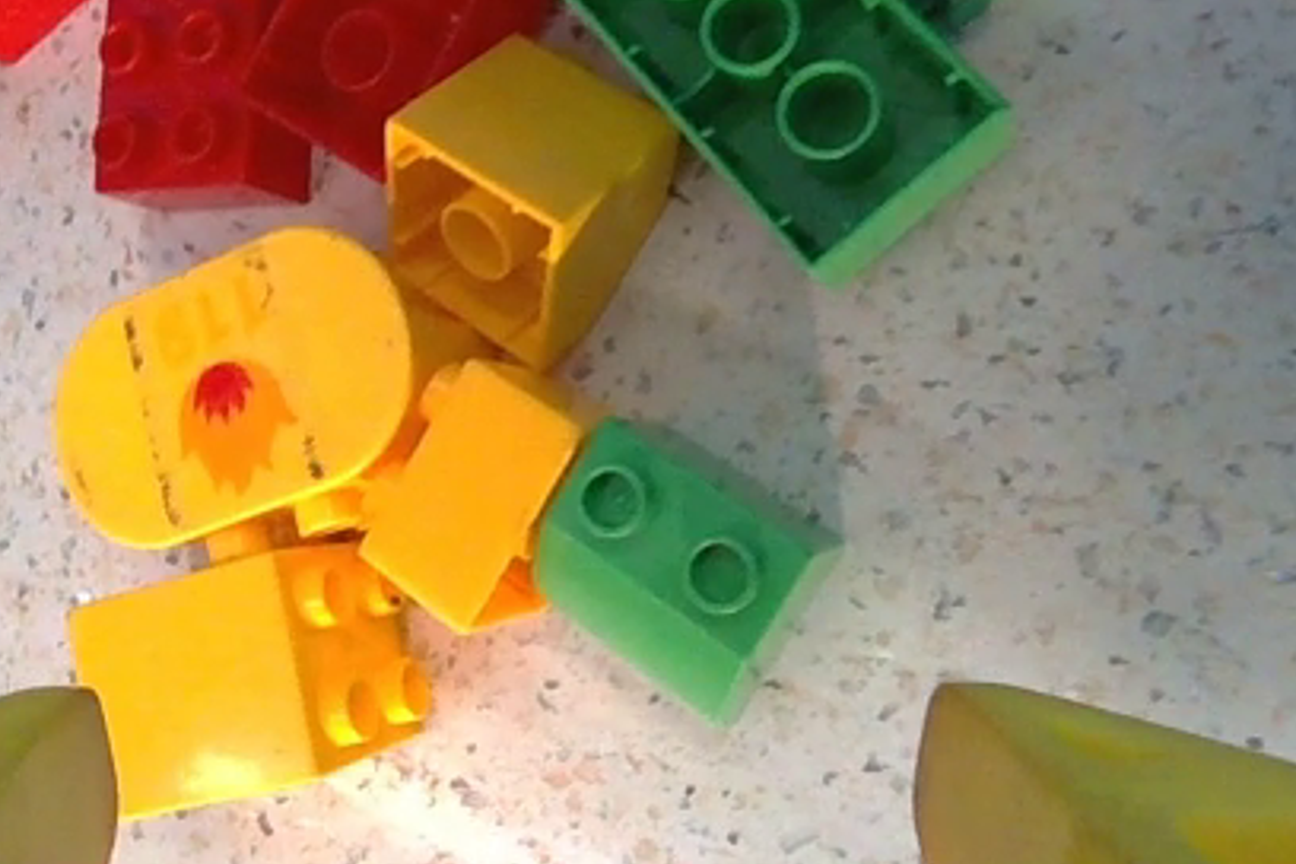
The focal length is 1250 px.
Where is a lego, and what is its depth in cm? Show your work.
Position in the image: (427, 119)
Opposite edges: (397, 115), (634, 263)
Apparent size = √((634 - 397)² + (263 - 115)²) = 279 px
Real size ≈ 4.2 cm
Distance = focal length × real size / apparent size = 1250 × 4.2 / 279 = 18.8 cm
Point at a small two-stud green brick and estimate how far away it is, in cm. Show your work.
Position in the image: (675, 563)
Opposite edges: (557, 491), (773, 624)
Apparent size = √((773 - 557)² + (624 - 491)²) = 254 px
Real size ≈ 3.1 cm
Distance = focal length × real size / apparent size = 1250 × 3.1 / 254 = 15.3 cm
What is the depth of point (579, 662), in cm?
18.7
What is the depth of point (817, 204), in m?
0.168
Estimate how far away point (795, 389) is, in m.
0.179
